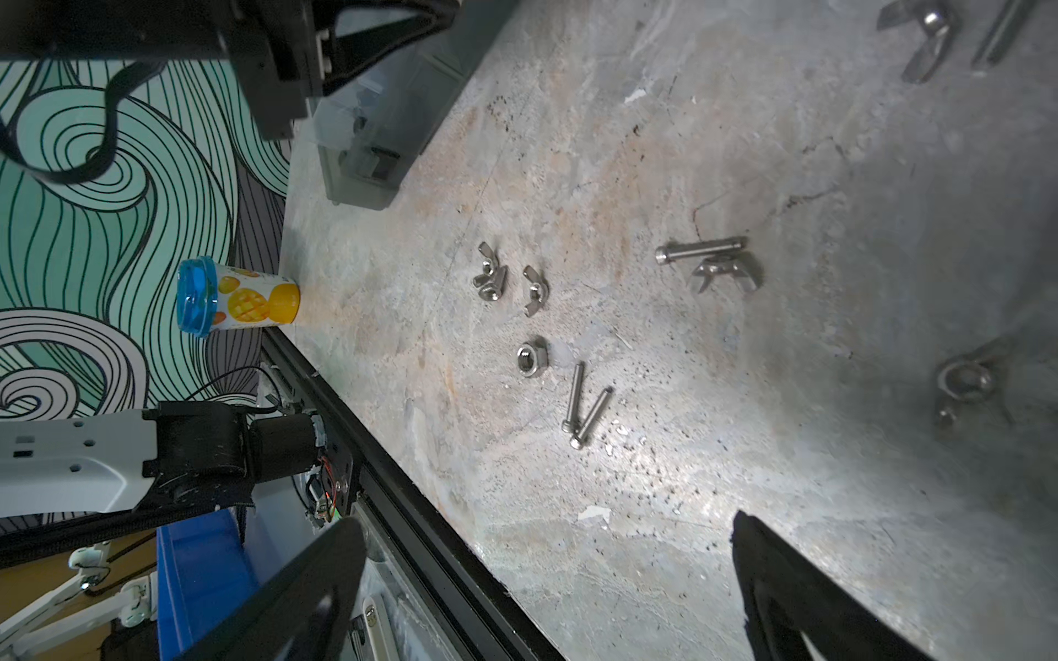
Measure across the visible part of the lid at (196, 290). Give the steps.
True size ≈ 9.0 cm
Edge pixels: (196, 258), (196, 336)
Size in pixels = 336 - 258 = 78 px
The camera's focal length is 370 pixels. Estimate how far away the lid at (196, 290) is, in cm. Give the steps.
Distance from the camera = focal length * true size / size in pixels = 370 * 9.0 / 78 = 42.7 cm
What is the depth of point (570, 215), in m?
0.213
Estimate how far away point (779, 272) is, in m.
0.146
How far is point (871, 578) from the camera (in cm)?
12.7
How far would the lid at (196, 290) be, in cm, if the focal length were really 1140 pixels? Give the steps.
Distance from the camera = focal length * true size / size in pixels = 1140 * 9.0 / 78 = 131.5 cm
